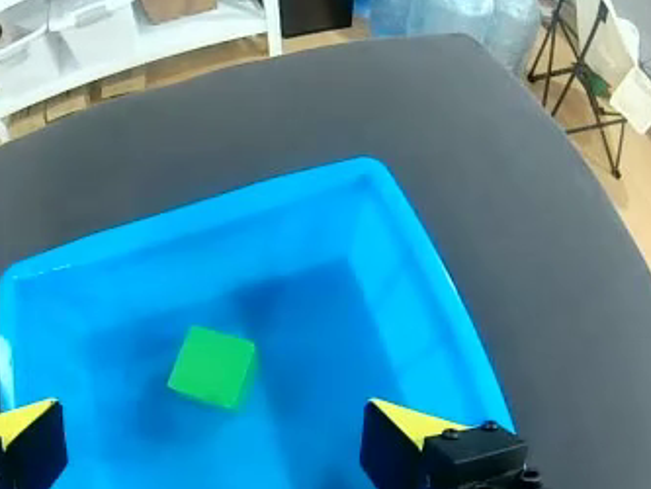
(1) distance camera the green cubes at [212, 366]
I need it in centimetres.
Solution: 15.9 cm
(2) I'm trying to figure out how much farther back the spot at [104, 38] is than the spot at [71, 163]. Any idea (centimetres)?
Solution: 84.0 cm
(3) How far is the spot at [77, 96] from me, looking through this camera (centimetres)?
Solution: 127.6 cm
(4) Any idea how far the spot at [319, 120] is from the green cubes at [212, 366] (centimetres)?
Solution: 18.9 cm
(5) Is the spot at [309, 439] or is the spot at [462, 480] the farther one from the camera?
Solution: the spot at [309, 439]
(6) Tell me if the spot at [319, 120] is beyond 16 cm from the camera.
Solution: yes
(7) distance from camera to the spot at [73, 106] (centimetres)?
Solution: 125.4 cm
(8) How far apart are the spot at [73, 106] and the spot at [462, 480] in real space, point to point (centimetres)?
Solution: 160.7 cm
